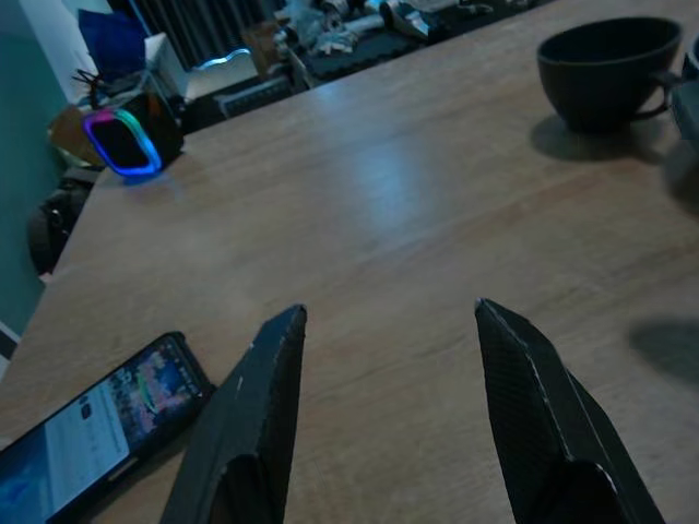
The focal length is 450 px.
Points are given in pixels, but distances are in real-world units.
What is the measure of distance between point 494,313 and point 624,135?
0.31m

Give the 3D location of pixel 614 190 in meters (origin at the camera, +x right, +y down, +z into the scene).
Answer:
(0.166, -0.045, 0.288)

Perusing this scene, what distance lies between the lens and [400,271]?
283mm

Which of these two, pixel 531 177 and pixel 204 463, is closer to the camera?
pixel 204 463

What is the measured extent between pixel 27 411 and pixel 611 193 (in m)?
0.39

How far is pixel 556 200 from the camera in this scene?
29.5cm

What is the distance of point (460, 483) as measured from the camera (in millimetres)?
176

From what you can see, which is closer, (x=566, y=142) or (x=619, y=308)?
(x=619, y=308)

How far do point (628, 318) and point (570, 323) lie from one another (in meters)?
0.03

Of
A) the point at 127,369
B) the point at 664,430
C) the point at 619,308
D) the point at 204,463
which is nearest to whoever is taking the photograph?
the point at 204,463

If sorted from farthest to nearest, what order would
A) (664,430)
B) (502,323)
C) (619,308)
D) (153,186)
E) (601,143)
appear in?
1. (153,186)
2. (601,143)
3. (619,308)
4. (664,430)
5. (502,323)

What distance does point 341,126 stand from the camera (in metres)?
0.50

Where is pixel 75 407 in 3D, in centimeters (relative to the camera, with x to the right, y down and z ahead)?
(-16.0, 8.5, 26.0)

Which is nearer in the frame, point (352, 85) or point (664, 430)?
point (664, 430)

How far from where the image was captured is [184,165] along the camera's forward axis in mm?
536

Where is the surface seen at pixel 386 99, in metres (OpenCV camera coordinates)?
(0.037, -0.186, 0.521)

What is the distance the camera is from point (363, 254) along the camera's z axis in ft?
1.00

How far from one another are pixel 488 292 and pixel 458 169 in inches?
5.55

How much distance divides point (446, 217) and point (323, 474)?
18.6cm

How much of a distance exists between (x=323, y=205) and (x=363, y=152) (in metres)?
0.09

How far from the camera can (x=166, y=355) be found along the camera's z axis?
0.27 m

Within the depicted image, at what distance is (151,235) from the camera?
0.43 meters

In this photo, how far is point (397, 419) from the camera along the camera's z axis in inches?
8.08
